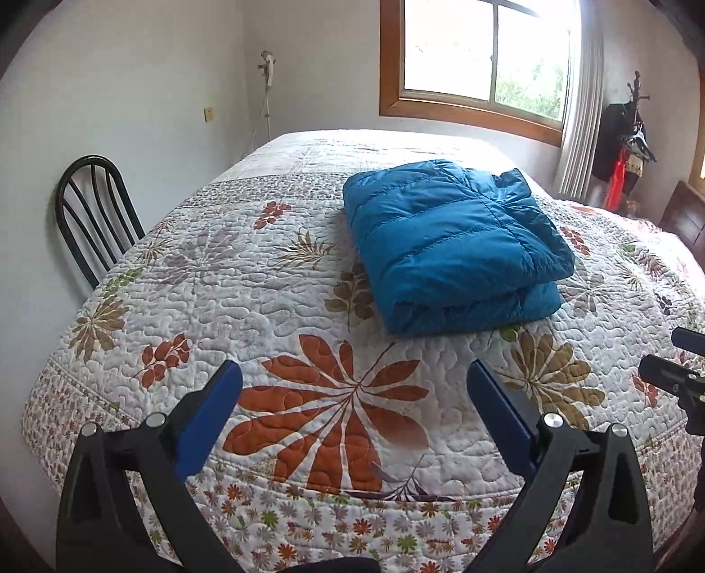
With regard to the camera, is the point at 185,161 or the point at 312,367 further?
the point at 185,161

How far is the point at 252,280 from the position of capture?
13.51 inches

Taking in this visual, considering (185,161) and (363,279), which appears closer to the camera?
(363,279)

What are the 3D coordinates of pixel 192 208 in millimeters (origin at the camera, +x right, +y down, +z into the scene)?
(-372, -181, 548)

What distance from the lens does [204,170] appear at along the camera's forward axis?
4.407ft

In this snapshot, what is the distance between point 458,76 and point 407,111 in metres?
0.503

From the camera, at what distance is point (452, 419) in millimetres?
198

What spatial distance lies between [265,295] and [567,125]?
7.635 ft

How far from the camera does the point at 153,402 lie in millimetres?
208

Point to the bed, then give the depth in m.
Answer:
(245, 280), 0.343 m

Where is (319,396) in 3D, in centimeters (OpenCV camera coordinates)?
(-2.8, 9.4, 22.2)

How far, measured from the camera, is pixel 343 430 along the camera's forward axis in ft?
0.652

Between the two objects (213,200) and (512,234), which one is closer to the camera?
(512,234)

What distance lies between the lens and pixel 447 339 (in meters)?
0.263

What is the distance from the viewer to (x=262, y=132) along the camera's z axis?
1693 mm

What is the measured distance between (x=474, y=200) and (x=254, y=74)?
192.7cm

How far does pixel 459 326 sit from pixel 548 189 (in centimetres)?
223.0

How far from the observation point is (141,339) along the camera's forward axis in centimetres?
27.0
